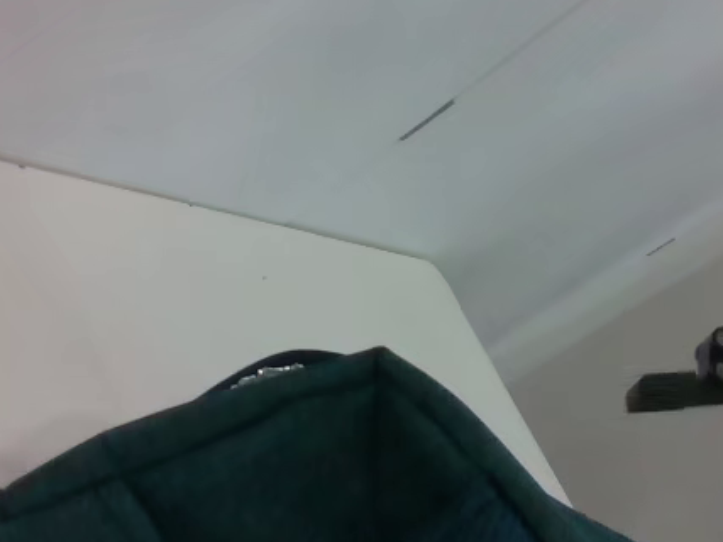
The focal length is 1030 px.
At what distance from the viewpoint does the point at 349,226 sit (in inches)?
29.52

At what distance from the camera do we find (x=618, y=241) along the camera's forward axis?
1129 mm

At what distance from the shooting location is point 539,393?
1.521m

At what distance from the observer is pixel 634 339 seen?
4.828 ft

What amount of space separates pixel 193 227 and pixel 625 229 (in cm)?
62.8

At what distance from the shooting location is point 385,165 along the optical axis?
0.679m

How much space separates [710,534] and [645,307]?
0.333 meters

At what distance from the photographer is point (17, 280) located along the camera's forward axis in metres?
0.443

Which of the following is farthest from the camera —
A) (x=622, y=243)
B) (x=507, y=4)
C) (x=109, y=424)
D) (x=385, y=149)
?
(x=622, y=243)

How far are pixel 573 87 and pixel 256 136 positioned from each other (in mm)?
245

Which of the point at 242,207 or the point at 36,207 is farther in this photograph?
the point at 242,207

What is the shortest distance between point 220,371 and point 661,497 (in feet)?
3.600

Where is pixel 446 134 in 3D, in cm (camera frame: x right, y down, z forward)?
(5.6, -9.0, 67.6)

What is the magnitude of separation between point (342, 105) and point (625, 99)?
0.911ft

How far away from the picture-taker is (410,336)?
0.778m

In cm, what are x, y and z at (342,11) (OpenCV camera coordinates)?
(-0.9, -12.3, 49.3)

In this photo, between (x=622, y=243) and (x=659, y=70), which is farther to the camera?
(x=622, y=243)

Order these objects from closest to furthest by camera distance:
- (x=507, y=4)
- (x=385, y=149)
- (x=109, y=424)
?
(x=109, y=424)
(x=507, y=4)
(x=385, y=149)

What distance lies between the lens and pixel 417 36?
545mm

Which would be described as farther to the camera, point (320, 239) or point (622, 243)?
point (622, 243)

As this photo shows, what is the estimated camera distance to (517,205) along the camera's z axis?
0.877 metres

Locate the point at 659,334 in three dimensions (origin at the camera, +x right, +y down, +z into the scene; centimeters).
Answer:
(42.5, 9.1, 146.0)

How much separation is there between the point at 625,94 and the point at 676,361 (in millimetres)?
785
